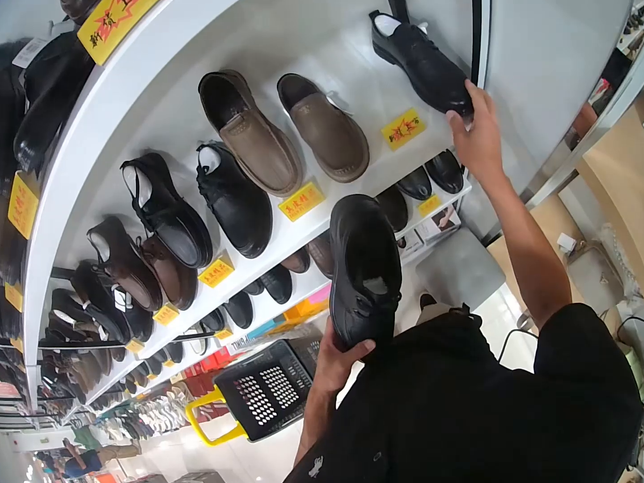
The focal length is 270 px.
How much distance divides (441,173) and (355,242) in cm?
52.4

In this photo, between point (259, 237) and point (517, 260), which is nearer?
point (517, 260)

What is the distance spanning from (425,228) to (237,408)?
49.61 inches

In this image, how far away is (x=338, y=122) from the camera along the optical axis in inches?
17.09

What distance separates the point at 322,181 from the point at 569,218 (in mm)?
758

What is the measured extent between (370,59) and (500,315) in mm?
1267

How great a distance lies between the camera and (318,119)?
1.401 ft

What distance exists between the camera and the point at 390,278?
1.164 ft

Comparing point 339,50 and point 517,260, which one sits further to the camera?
point 339,50

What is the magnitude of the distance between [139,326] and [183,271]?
0.893 feet

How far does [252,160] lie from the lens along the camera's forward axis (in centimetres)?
43.0

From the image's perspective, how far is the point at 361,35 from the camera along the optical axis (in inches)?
18.76

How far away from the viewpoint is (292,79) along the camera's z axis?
1.530 feet

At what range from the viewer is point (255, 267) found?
523mm

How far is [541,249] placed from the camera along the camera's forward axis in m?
0.304

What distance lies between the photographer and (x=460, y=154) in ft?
1.169

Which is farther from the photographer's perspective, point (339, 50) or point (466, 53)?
point (339, 50)

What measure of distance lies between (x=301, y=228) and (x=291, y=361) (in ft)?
4.529

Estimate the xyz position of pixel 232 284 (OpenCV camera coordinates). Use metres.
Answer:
(-0.185, 0.088, 0.541)

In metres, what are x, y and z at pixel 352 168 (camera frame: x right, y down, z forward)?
(0.047, -0.116, 0.420)

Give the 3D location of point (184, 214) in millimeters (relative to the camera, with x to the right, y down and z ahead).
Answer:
(-267, -51, 482)
